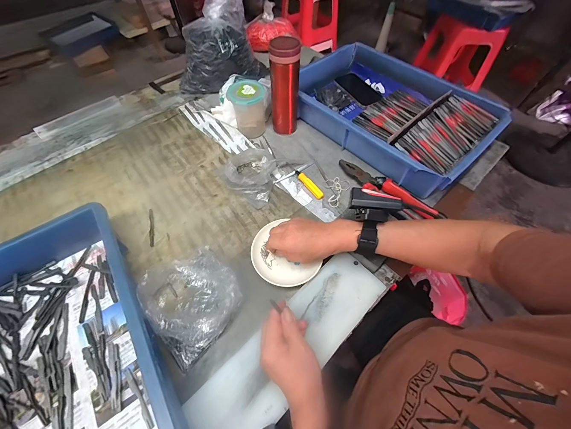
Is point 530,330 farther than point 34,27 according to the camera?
No

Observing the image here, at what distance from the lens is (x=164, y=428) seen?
9.28 inches

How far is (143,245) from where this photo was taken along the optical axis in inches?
17.15

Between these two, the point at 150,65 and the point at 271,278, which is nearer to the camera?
the point at 271,278

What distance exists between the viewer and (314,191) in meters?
0.49

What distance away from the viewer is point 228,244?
435 mm

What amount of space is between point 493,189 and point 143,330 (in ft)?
5.64

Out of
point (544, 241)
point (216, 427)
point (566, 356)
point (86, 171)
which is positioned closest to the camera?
point (566, 356)

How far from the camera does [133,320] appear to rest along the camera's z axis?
294mm

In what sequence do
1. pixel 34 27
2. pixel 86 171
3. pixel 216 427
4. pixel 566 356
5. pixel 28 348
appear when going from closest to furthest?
pixel 566 356
pixel 216 427
pixel 28 348
pixel 86 171
pixel 34 27

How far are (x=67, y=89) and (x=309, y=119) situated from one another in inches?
98.94

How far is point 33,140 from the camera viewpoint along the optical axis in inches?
22.44

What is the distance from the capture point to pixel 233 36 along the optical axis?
1.920ft

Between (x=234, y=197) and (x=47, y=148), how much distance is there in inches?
18.36

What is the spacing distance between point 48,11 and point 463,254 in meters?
2.92

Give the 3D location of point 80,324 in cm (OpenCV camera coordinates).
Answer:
(-30.2, 16.2, 35.6)

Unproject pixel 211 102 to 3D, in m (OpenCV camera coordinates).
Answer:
(-0.204, -0.305, 0.662)

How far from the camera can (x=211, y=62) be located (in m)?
0.60

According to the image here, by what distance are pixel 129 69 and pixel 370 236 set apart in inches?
94.02

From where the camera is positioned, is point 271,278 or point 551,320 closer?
point 551,320

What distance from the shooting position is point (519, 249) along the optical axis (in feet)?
0.81

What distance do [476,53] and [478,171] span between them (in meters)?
1.64

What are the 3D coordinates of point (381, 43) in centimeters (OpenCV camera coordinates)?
(84.2, -149.1, 211.8)
